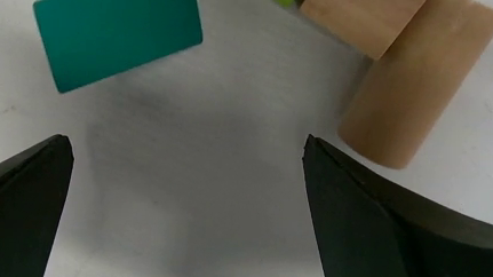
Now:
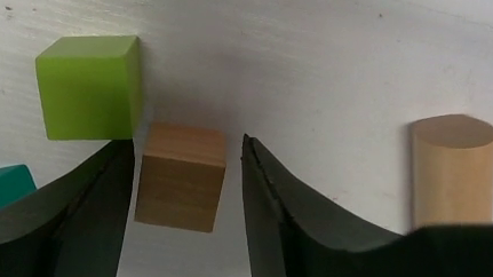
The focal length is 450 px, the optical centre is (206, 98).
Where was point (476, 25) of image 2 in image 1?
out of view
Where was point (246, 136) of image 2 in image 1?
on the gripper
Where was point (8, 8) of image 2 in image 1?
out of view
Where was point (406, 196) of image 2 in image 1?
out of view
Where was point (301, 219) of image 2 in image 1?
on the gripper
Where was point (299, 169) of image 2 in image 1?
out of view
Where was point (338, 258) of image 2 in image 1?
on the gripper
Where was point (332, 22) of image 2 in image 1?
out of view
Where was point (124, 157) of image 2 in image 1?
on the gripper
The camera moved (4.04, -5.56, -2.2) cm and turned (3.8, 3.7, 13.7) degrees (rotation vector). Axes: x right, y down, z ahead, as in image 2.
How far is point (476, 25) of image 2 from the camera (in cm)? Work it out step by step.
In image 1: out of view, so can't triangulate
Depth ≈ 14.3 cm
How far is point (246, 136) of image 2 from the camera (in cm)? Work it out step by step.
In image 1: it moves with the camera, so can't triangulate
Depth ≈ 15.0 cm
